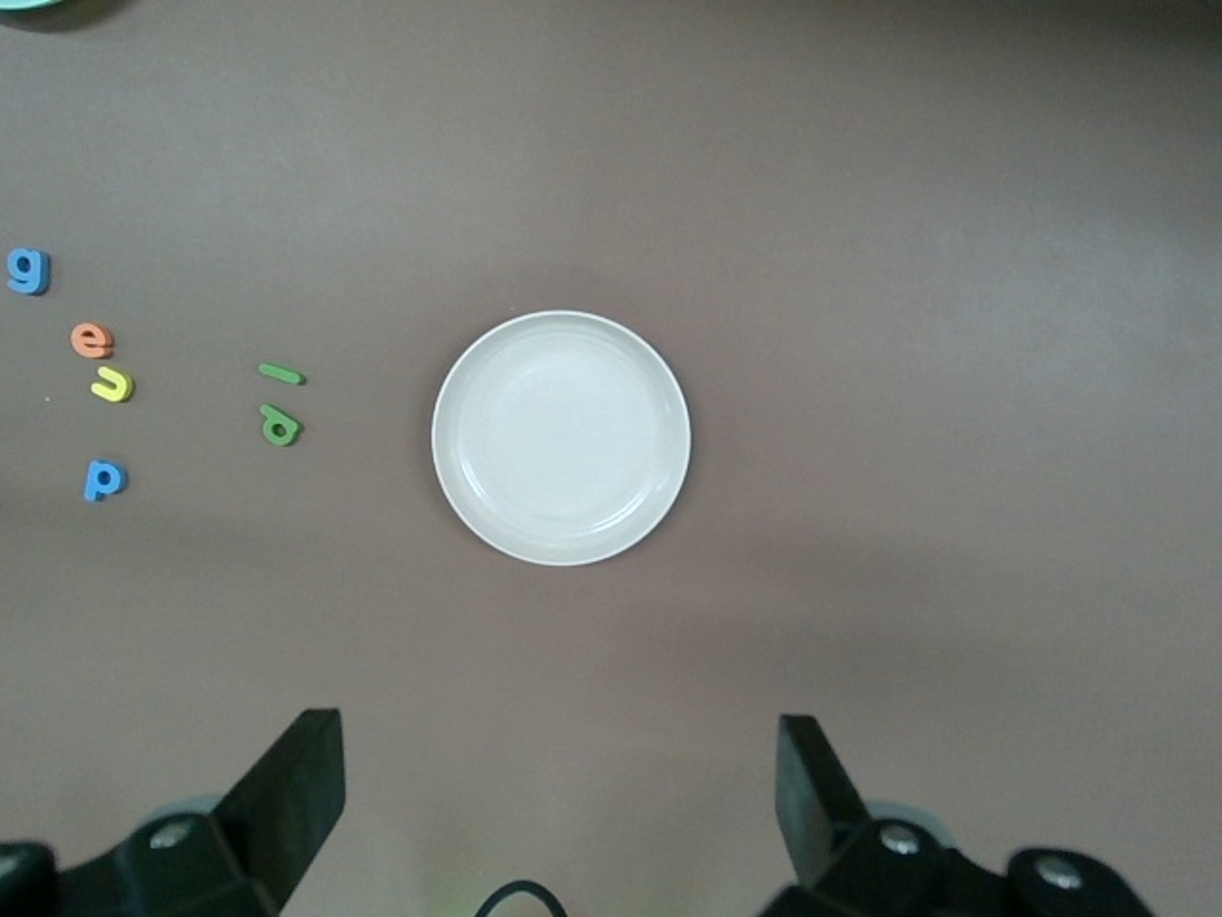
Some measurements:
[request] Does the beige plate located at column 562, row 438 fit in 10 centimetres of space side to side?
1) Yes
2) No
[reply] 2)
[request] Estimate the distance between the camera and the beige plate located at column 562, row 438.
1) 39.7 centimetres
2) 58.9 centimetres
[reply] 2)
